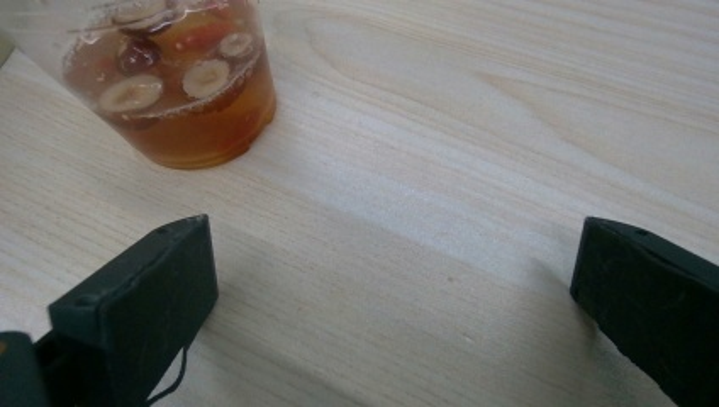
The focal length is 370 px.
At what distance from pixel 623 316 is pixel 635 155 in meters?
0.069

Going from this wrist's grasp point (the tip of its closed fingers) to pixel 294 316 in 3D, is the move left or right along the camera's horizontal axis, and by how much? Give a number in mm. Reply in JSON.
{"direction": "left", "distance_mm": 25}

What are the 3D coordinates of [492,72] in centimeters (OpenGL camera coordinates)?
(4.8, 4.7, -13.3)

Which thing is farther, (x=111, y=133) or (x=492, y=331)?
(x=111, y=133)

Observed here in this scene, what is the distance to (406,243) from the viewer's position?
102 millimetres

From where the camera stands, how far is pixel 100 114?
0.095m

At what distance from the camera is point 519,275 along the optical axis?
9.8 centimetres

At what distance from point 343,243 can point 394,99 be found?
0.055 meters

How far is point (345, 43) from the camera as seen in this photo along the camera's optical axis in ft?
0.459

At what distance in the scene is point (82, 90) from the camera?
96 millimetres

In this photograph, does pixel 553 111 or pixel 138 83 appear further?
pixel 553 111

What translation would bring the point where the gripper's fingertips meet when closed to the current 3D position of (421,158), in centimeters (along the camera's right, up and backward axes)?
(1.1, 2.1, -0.3)

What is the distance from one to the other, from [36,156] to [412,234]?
0.121 m

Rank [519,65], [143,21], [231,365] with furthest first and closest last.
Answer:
[519,65], [143,21], [231,365]

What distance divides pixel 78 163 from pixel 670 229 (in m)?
0.179

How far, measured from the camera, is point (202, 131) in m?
0.100

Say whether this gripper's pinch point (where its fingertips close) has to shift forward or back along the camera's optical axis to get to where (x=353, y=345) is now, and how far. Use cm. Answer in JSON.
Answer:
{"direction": "back", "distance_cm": 2.2}

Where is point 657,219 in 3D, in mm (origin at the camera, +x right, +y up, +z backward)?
(86, -5, -106)

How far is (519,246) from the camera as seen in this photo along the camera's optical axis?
0.102 meters

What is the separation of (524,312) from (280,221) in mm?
70

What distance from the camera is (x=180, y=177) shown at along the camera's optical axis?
113 millimetres

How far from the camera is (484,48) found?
13.8 centimetres

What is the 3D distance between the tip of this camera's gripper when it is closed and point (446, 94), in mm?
52

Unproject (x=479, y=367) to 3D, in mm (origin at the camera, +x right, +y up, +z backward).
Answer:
(29, -39, -88)

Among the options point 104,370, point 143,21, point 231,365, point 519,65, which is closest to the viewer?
point 104,370
